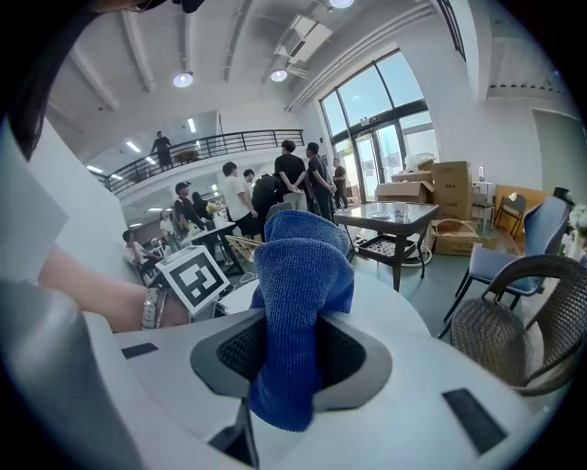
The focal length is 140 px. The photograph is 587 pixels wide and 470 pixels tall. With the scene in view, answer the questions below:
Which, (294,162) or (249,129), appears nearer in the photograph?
(294,162)

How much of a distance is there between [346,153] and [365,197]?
172.5 cm

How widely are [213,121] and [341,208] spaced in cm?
596.9

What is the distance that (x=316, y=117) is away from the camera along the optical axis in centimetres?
421.5

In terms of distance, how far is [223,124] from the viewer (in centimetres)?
388.1

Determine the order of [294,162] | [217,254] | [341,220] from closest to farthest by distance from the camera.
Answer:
1. [341,220]
2. [294,162]
3. [217,254]

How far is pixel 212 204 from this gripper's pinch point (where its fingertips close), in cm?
184.6

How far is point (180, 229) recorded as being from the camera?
1.912 metres

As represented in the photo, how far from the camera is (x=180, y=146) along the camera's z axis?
343.1 cm

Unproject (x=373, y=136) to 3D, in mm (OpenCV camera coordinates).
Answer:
(2389, -3088, 3219)

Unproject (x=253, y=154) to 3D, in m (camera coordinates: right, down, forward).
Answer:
(-1.403, -2.989, 4.314)

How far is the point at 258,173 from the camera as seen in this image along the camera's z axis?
4.917 metres

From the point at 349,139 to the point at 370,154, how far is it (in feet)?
3.008

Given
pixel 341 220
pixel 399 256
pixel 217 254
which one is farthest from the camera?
pixel 217 254

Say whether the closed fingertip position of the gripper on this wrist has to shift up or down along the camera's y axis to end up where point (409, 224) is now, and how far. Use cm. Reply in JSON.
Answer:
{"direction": "up", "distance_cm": 13.0}

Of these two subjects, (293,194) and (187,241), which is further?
(293,194)

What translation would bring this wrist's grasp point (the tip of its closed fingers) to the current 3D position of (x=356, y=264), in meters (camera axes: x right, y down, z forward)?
(0.739, 0.239, 1.417)

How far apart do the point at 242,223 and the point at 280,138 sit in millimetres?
4704

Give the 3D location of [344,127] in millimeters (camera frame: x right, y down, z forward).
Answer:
(1754, -3894, 3848)

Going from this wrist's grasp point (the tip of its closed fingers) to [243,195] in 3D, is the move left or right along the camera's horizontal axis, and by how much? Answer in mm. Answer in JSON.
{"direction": "left", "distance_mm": 713}

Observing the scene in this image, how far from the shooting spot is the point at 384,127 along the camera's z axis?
9.260 ft

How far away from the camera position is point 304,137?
204.40 inches

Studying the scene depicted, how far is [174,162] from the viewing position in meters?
3.533

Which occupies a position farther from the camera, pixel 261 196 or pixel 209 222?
pixel 261 196

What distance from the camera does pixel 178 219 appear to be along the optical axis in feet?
6.132

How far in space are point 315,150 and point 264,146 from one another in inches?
140.96

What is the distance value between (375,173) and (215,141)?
5.511 metres
